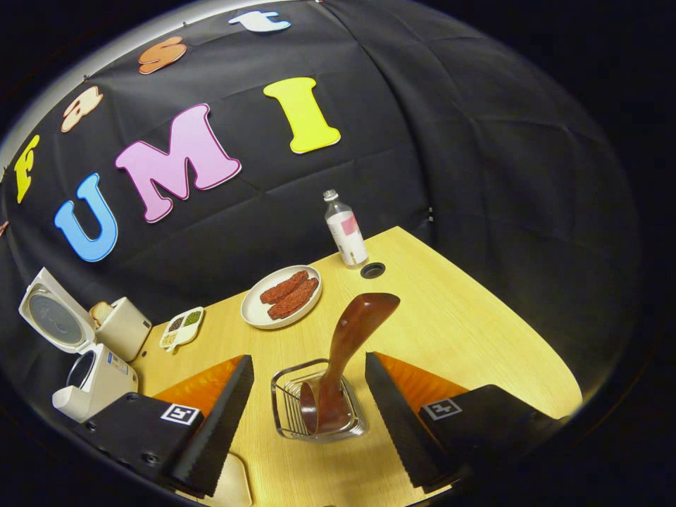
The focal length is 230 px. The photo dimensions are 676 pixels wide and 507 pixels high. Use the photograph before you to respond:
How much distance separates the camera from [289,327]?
1.305 feet

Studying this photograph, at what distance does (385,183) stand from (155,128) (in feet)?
2.52

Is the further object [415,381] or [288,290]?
[288,290]

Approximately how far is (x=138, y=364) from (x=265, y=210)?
681 mm

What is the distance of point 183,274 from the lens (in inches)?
24.05

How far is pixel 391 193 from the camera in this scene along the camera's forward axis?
2.383 feet

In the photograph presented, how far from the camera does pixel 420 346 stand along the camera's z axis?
273 millimetres

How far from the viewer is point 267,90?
479mm

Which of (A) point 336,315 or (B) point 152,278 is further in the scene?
(B) point 152,278

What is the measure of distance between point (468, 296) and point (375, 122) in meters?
0.64

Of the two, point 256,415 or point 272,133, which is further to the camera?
point 272,133

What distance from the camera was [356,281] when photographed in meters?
0.46

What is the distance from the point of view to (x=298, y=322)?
1.326ft

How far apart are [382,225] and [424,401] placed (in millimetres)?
716

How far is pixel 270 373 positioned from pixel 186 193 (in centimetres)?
58.0

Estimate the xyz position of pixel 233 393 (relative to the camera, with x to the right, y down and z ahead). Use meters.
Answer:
(-0.050, 0.082, 0.085)

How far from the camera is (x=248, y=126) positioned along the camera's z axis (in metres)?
0.51

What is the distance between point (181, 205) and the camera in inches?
21.06

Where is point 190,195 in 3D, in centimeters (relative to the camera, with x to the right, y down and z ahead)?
(-42.0, -19.7, 53.3)

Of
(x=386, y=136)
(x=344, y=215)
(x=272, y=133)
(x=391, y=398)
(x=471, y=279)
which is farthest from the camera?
(x=386, y=136)

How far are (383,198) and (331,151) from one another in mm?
242

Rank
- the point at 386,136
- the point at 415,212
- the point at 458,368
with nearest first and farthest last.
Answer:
the point at 458,368
the point at 386,136
the point at 415,212

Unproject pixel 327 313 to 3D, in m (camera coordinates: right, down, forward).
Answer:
(-0.017, 0.124, 0.399)
